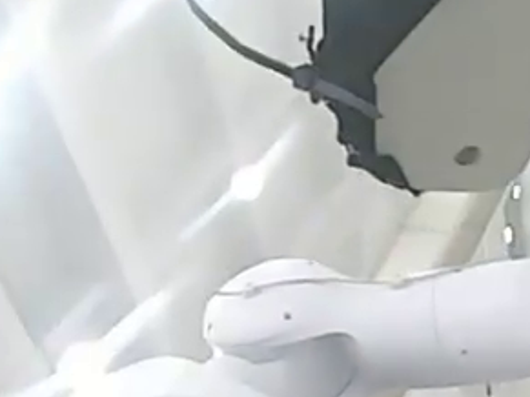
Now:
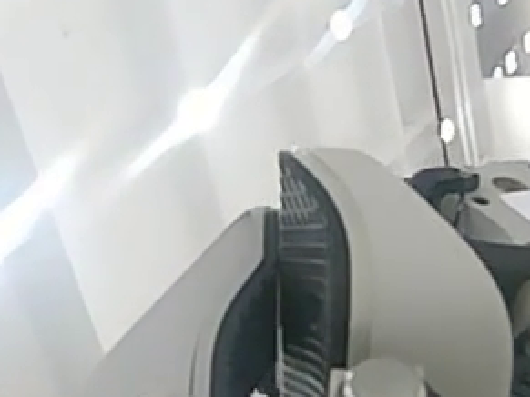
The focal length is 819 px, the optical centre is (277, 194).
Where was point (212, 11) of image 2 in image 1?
out of view
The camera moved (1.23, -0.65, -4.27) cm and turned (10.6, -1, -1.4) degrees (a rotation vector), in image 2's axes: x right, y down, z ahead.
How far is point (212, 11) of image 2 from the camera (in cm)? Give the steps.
Same point in image 1: out of view, so can't triangulate
Estimated depth ≈ 628.0 cm
